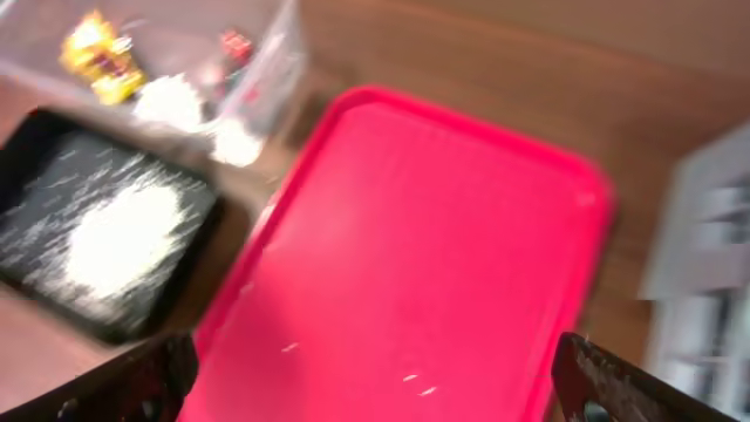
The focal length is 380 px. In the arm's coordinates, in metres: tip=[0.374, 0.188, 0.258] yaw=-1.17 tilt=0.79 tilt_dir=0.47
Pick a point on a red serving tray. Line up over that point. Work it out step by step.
Red serving tray: pixel (396, 305)
Spot straight below the gripper: (392, 351)
Offset right in the picture ≈ 0.005 m
Offset up in the picture ≈ 0.042 m
Picture right, in the arm's axes = (cos(yaw), sin(yaw)) = (cos(-1.17), sin(-1.17)) = (0.390, -0.921)
Picture up, in the arm's axes = (-sin(yaw), cos(yaw)) = (0.921, 0.390)
Move = offset right × picture right + offset up × picture up = 0.005 × (0.390, -0.921) + 0.042 × (0.921, 0.390) = (0.041, 0.012) m
Goal = tip + move = (0.374, 0.188) + (0.041, 0.012) = (0.415, 0.200) m
Distance to move = √(0.041² + 0.012²) = 0.043 m
Lined up already (within 0.02 m)? 0.043 ≥ 0.02, so no
